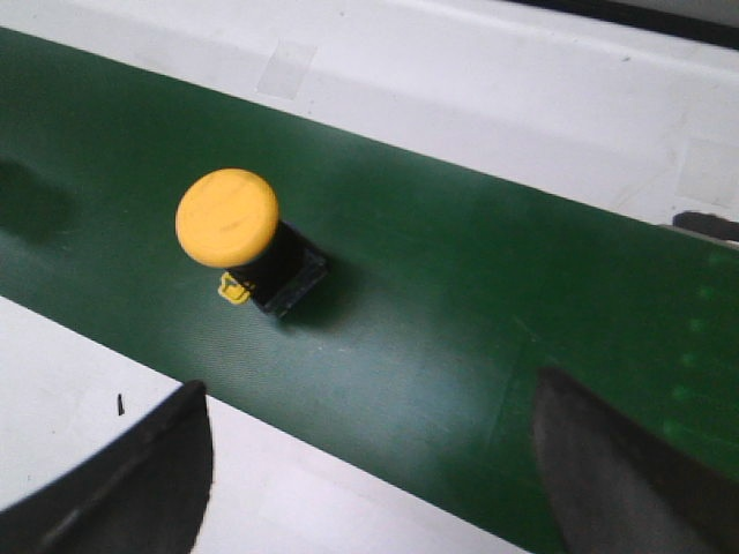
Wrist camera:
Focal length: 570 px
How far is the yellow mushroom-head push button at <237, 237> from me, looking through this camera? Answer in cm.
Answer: around 19.1 centimeters
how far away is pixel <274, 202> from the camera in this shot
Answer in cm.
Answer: around 19.8 centimeters
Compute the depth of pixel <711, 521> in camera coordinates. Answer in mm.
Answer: around 65 millimeters
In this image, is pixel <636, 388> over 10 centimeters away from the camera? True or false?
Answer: true
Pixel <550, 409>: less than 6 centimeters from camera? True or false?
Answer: false
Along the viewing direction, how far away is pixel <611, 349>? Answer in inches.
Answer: around 9.3 inches
